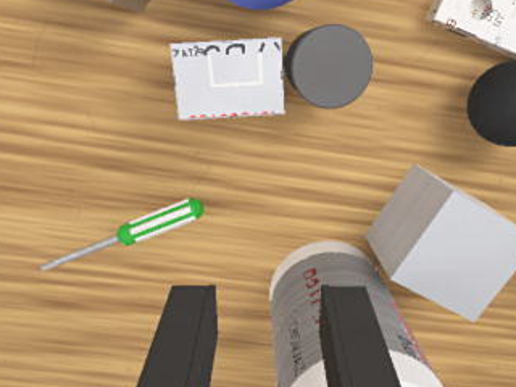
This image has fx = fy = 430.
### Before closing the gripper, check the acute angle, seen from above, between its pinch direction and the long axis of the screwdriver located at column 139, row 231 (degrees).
22

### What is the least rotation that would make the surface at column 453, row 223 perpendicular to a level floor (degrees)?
90

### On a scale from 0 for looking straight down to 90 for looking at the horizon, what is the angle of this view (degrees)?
19

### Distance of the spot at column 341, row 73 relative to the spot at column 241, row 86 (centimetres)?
5

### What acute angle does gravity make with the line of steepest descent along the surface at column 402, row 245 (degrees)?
1

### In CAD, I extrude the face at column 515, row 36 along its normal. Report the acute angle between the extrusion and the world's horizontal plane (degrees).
90

